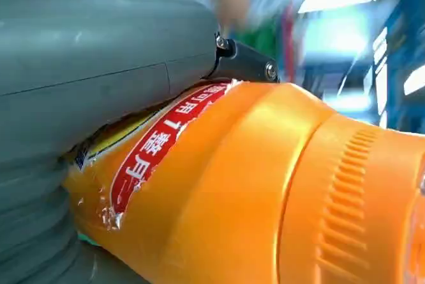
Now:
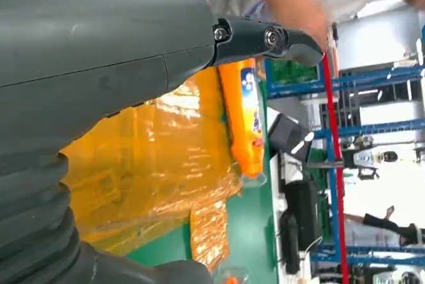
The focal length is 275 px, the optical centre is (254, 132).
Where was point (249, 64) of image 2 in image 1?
hidden
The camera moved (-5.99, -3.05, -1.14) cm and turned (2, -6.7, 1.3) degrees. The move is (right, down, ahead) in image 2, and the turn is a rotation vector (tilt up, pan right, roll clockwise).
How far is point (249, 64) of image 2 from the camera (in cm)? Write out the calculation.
Same point in image 1: hidden, so can't triangulate
Depth by eye ≈ 58.3 cm
